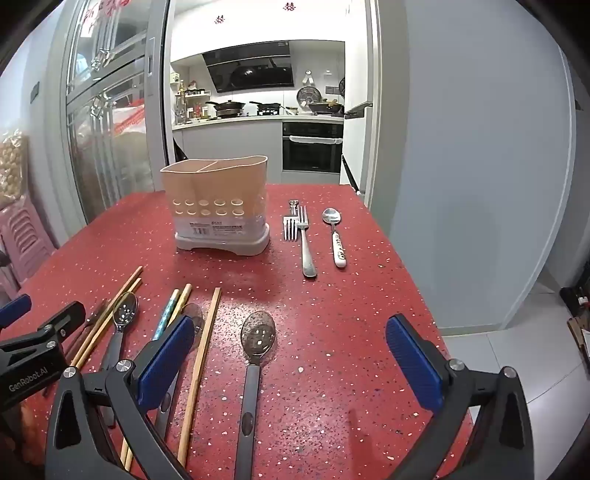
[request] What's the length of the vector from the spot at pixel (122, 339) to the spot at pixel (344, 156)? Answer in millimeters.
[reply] 1267
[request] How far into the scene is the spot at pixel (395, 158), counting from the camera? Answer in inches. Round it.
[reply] 18
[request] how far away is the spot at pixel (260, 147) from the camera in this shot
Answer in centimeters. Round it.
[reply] 189
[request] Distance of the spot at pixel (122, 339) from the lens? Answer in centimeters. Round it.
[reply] 18
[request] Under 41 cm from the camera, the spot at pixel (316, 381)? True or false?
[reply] true
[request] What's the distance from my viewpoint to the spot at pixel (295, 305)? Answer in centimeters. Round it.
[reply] 24
